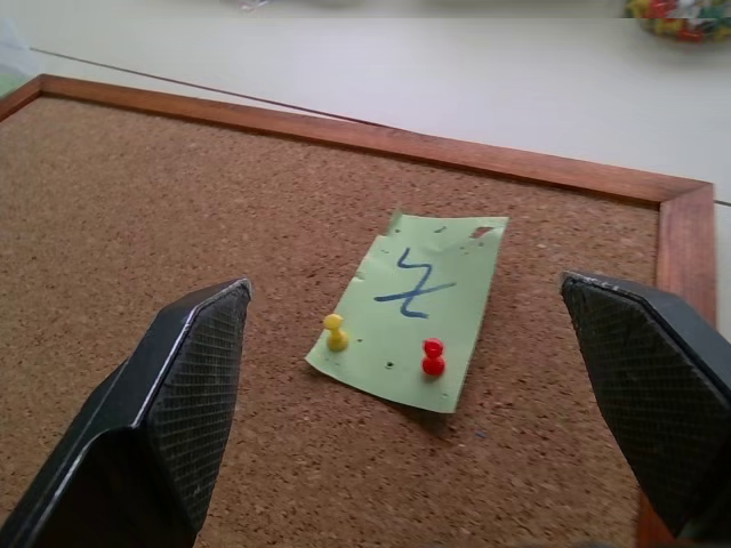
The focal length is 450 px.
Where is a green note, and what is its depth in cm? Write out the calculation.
Location: (394, 307)
Endpoints: (352, 281), (480, 318)
Size in the image = sqrt((480 - 352)^2 + (318 - 281)^2) = 133 px
True size ≈ 4.8 cm
Distance = focal length * true size / size in the image = 450 * 4.8 / 133 = 16.2 cm
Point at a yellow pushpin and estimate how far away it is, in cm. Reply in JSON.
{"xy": [338, 337], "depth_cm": 14.9}
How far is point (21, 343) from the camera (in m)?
0.17
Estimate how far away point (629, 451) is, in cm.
7.7
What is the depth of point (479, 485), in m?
0.12
